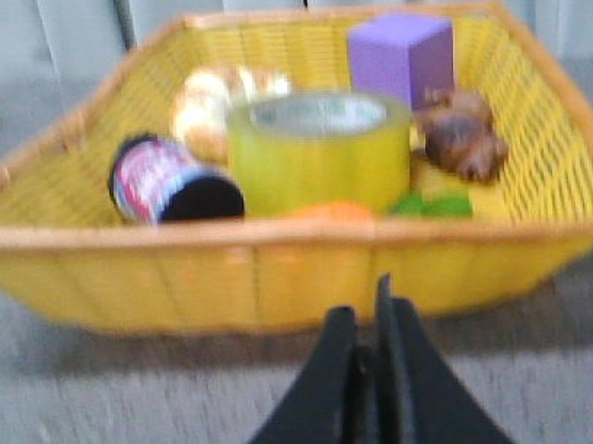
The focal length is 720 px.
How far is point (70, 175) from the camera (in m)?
0.39
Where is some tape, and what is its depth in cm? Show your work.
Position in the image: (306, 149)
Edge pixels: (229, 156), (408, 149)
Apparent size = √((408 - 229)² + (156 - 149)²) = 179 px
Physical size ≈ 10.2 cm
Depth = focal length · physical size / apparent size = 720 · 10.2 / 179 = 41.0 cm
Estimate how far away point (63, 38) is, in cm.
77.2
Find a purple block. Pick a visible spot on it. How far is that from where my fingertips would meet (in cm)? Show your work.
Where the fingertips would meet: at (376, 358), depth ≈ 11.7 cm
Purple block: at (399, 51), depth ≈ 51.8 cm
Ahead = object depth - fingertip depth = 51.8 - 11.7 = 40.1 cm
Right of the fingertips ≈ 2.7 cm
Down from the fingertips ≈ -11.2 cm
Distance = √(ahead² + right² + down²) = √(40.1² + 2.7² + (-11.2)²) = 41.7 cm
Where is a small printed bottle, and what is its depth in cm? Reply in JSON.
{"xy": [156, 185], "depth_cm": 35.8}
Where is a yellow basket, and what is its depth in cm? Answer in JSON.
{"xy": [137, 284], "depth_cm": 28.5}
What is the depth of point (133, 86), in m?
0.51
